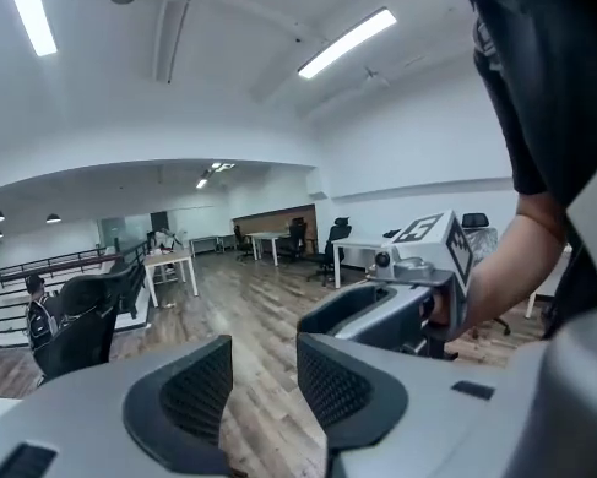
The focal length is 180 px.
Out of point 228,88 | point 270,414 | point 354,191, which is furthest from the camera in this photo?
point 354,191

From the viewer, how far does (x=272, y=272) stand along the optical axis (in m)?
3.988

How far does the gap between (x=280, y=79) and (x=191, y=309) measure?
12.502 feet

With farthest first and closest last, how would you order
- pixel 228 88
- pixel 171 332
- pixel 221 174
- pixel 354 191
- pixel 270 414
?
pixel 221 174 > pixel 354 191 > pixel 228 88 > pixel 171 332 > pixel 270 414

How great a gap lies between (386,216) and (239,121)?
9.534ft

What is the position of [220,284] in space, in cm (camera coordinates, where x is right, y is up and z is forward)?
(-152.6, -91.0, 332.8)

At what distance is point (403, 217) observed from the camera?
9.658 feet

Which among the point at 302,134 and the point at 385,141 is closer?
the point at 385,141

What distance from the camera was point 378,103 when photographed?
2681 millimetres

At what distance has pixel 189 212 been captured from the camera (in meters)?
5.310

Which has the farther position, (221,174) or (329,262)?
(221,174)

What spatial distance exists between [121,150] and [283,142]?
2.561 meters

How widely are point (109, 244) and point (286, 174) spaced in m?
6.102

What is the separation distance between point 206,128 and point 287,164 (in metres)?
1.558

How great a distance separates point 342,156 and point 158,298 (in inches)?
170.15

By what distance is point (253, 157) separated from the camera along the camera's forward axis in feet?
9.040

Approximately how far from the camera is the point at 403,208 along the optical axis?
9.590 ft

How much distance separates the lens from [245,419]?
814 millimetres

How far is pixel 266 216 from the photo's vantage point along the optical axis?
572.3 cm

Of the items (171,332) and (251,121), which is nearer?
(171,332)

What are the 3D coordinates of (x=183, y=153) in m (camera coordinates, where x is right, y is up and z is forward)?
(-1.498, 1.180, 2.055)

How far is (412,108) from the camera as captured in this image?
2351 mm

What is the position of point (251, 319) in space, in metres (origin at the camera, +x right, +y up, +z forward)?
(-0.544, -0.979, 2.060)
